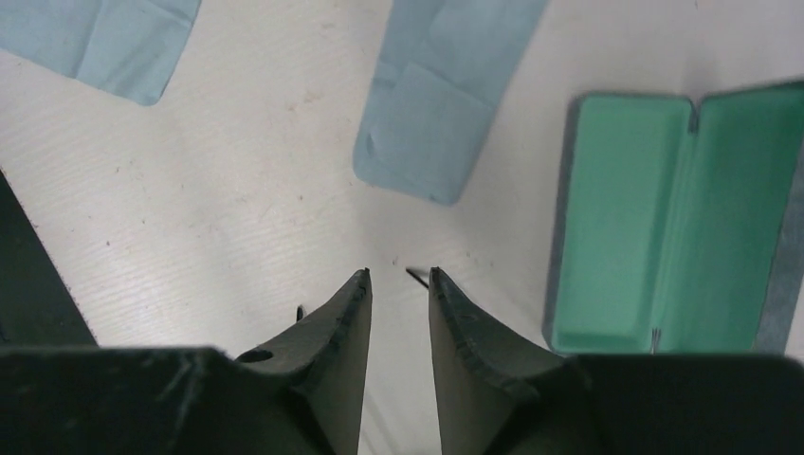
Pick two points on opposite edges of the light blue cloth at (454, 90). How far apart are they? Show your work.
Real span ~ 7.6 cm
Endpoints: (375, 69), (498, 103)
Span in pixels = sqrt((498 - 375)**2 + (103 - 69)**2) = 128 px
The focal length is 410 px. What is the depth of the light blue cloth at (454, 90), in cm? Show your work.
Depth = focal length * real span / span in pixels = 410 * 7.6 / 128 = 24.3 cm
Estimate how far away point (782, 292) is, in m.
0.178
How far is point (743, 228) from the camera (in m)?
0.193
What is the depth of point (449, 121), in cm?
24.8
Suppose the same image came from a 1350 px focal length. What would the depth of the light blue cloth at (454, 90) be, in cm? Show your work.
Depth = focal length * real span / span in pixels = 1350 * 7.6 / 128 = 80.2 cm
